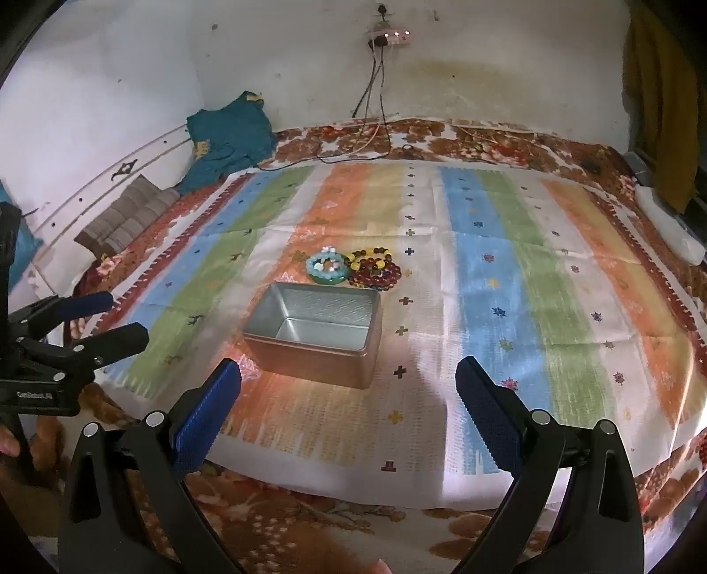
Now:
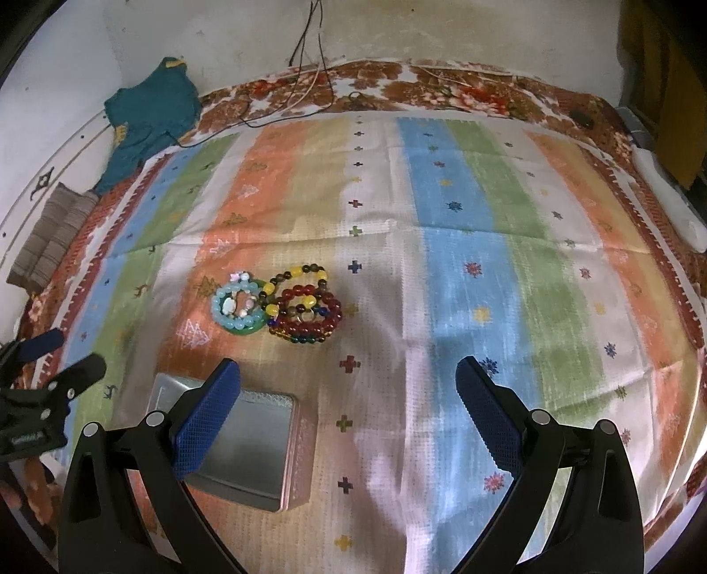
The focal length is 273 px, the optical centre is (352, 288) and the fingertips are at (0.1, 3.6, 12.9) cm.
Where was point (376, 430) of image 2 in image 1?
[423, 334]
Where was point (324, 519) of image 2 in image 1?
[380, 400]
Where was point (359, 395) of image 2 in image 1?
[411, 316]
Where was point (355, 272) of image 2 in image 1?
[409, 254]
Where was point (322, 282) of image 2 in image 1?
[387, 256]
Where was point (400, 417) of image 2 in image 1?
[439, 328]
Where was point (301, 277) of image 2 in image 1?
[372, 254]
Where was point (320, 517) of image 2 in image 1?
[377, 398]
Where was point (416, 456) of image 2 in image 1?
[451, 354]
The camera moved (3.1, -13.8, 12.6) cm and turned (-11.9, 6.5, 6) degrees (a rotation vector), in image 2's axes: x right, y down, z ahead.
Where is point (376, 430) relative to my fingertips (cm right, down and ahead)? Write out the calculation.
In image 1: (423, 334)
Lens distortion: too large to triangulate
Depth ~ 20.7 cm
Right of the camera ~ 2.0 cm
Down from the camera ~ 12.0 cm
Offset = (right, down, depth) - fingertips = (2.0, 12.0, 20.7) - (0.1, 3.6, 12.9) = (1.9, 8.4, 7.8) cm
Between the fingers? no
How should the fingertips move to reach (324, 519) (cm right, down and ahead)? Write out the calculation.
In image 1: (380, 400)
Lens distortion: too large to triangulate
Depth ~ 16.8 cm
Right of the camera ~ -2.4 cm
Down from the camera ~ 19.6 cm
Offset = (right, down, depth) - fingertips = (-2.4, 19.6, 16.8) - (0.1, 3.6, 12.9) = (-2.5, 16.0, 3.9) cm
Between the fingers? no
